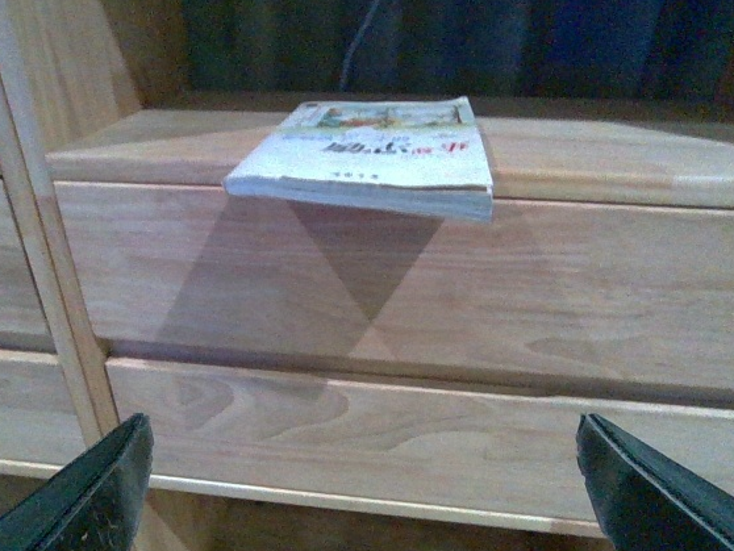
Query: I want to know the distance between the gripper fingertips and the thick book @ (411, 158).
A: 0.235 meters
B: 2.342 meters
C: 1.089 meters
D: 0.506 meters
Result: A
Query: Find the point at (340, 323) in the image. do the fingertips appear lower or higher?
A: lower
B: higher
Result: A
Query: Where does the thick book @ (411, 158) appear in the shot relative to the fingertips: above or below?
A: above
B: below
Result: A
